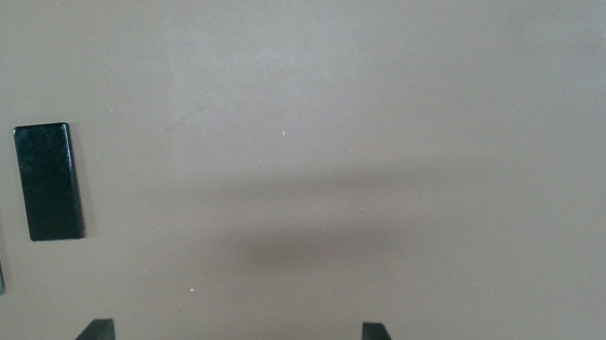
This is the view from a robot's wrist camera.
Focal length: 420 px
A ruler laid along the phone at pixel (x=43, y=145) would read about 16 centimetres.
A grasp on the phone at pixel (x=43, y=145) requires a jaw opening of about 8 centimetres.
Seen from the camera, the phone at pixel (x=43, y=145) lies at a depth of 55 centimetres.
